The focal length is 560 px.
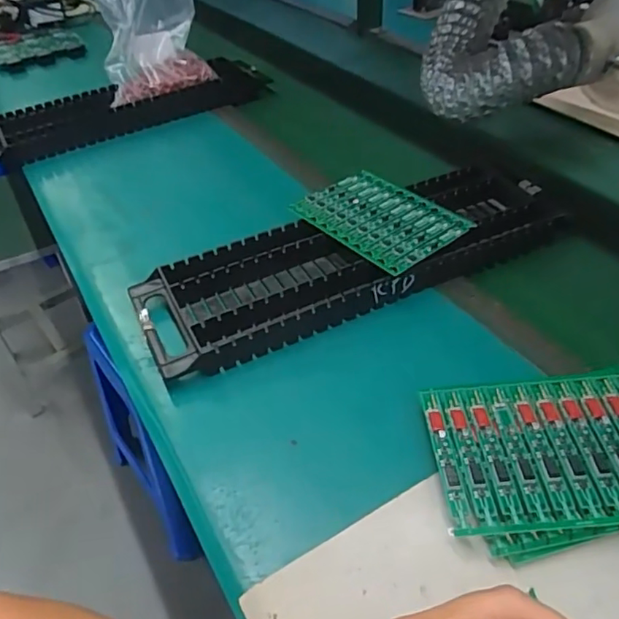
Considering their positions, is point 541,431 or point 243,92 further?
point 243,92

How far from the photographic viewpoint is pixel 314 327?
52.7cm

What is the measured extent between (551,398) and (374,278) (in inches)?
7.35

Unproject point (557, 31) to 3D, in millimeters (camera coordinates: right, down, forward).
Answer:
(295, -330, 665)

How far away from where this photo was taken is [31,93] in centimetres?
108.0

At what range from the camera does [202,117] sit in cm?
90.2

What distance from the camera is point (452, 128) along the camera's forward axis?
0.876 metres

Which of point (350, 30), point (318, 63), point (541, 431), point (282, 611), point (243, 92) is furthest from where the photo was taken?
point (350, 30)

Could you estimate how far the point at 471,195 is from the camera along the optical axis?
0.655 m

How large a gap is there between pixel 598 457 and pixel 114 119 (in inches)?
32.42

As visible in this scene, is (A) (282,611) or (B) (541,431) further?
(B) (541,431)

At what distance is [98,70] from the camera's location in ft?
3.749

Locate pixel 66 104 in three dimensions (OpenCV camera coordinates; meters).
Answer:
(-0.389, -0.329, 0.895)

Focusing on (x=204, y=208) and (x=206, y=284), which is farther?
(x=204, y=208)

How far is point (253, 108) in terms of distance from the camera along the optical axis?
3.063 feet

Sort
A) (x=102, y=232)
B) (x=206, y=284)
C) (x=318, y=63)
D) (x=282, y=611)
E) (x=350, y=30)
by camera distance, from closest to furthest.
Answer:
(x=282, y=611)
(x=206, y=284)
(x=102, y=232)
(x=318, y=63)
(x=350, y=30)

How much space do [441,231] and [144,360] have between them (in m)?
0.315

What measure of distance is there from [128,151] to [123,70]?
0.481 feet

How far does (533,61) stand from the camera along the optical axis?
0.647 metres

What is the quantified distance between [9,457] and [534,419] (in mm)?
1395

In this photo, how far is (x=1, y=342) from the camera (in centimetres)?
145.6

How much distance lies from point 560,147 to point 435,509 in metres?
0.572

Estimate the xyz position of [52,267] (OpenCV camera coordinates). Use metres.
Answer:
(-0.826, -0.135, 1.797)
